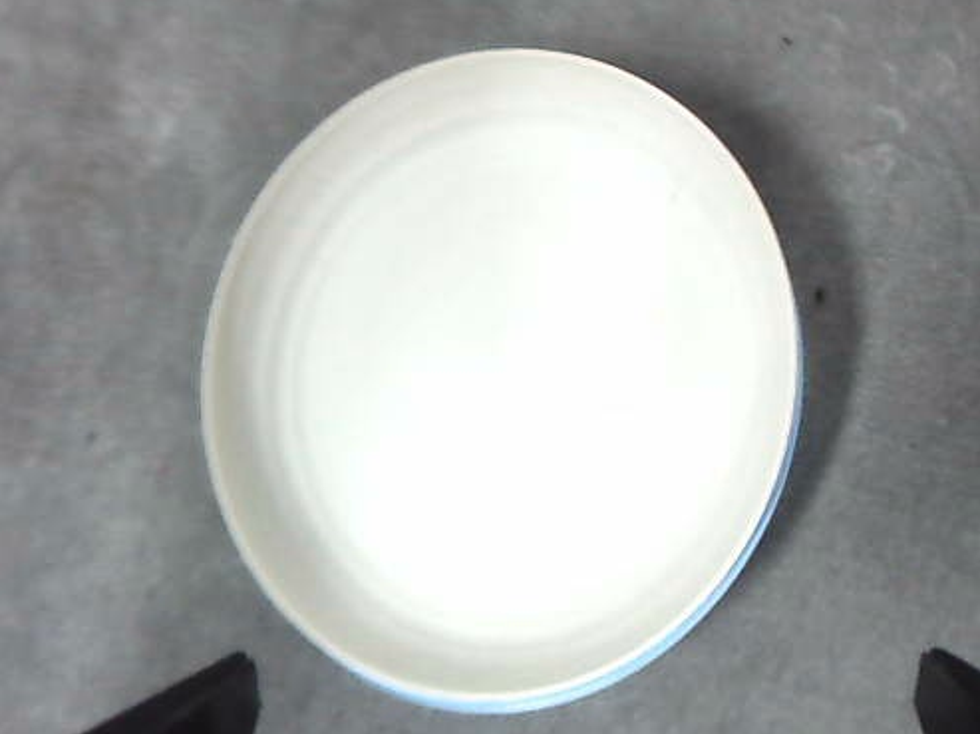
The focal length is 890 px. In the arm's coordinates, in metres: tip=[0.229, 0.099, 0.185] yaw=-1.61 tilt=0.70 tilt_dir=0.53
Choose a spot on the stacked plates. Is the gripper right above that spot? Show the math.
Stacked plates: at (501, 370)
Going straight down, the gripper lands at: (808, 664)
Gap right in the image ~ -0.098 m
Gap up in the image ~ 0.097 m
Image right, in the arm's axes = (cos(yaw), sin(yaw)) = (cos(-1.61), sin(-1.61)) = (-0.039, -0.999)
Image up, in the arm's axes = (-sin(yaw), cos(yaw)) = (0.999, -0.039)
Move = gap right * image right + gap up * image up = -0.098 * (-0.039, -0.999) + 0.097 * (0.999, -0.039) = (0.101, 0.094) m
Goal = tip + move = (0.229, 0.099) + (0.101, 0.094) = (0.330, 0.193) m
Distance to move = sqrt(0.101**2 + 0.094**2) = 0.138 m
Lined up (within 0.02 m)? 0.138 >= 0.02, so no
